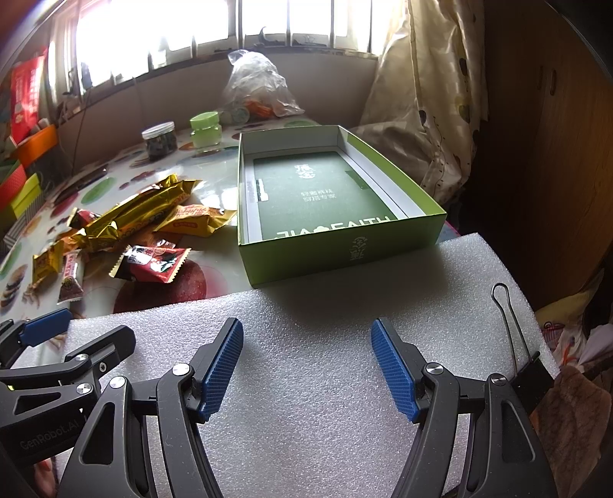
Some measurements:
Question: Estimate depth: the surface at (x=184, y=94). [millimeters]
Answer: Approx. 491 mm.

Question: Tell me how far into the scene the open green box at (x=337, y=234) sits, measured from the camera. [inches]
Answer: Approx. 5.4 in.

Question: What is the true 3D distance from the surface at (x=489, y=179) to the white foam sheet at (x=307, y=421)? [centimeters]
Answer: Approx. 84.1 cm.

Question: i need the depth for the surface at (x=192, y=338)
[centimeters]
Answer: Approx. 11.8 cm.

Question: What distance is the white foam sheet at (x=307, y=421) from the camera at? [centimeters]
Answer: Approx. 9.0 cm.

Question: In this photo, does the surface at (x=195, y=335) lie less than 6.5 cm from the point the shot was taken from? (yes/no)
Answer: No.

